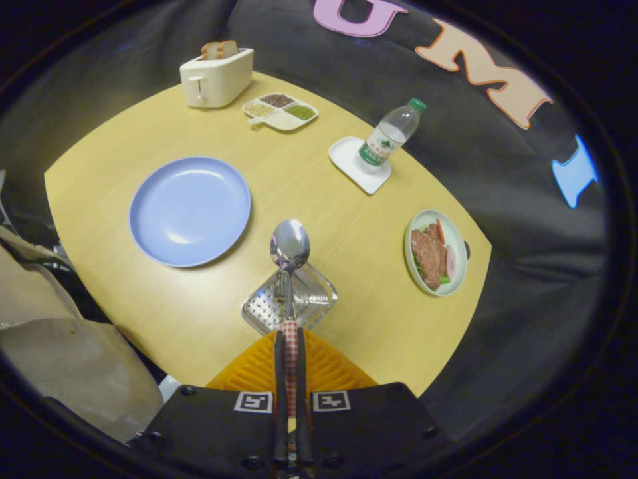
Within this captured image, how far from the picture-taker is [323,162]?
43.1 centimetres

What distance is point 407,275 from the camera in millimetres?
402

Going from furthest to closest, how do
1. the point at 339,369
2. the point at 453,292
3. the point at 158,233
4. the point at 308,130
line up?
the point at 308,130 > the point at 453,292 > the point at 158,233 > the point at 339,369

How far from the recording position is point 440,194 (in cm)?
51.8

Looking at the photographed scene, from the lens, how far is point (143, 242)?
0.267m

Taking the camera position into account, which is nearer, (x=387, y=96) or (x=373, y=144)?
(x=373, y=144)

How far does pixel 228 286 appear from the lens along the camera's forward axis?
0.305 m

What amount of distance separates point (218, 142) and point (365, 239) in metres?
0.376

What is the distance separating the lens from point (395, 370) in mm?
332

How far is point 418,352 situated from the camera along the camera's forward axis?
0.356 meters

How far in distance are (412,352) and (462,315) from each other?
0.610ft

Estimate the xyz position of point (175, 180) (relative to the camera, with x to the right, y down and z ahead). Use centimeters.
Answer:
(-25.6, -12.7, 31.9)

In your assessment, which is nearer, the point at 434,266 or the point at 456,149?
the point at 434,266

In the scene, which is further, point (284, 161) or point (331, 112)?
point (331, 112)

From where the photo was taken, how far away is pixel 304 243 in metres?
0.201

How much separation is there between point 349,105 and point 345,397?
757 mm

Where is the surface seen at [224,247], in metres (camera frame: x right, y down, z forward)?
(-0.142, 0.012, 0.306)

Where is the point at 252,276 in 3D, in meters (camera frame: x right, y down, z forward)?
(-0.103, 0.065, 0.321)

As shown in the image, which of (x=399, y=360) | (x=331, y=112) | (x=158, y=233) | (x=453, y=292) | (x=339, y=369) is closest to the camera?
(x=339, y=369)

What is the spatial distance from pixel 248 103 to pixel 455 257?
654 mm

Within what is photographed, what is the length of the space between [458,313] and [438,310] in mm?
85

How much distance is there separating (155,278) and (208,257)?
0.352 feet

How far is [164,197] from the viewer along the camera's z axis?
307 mm
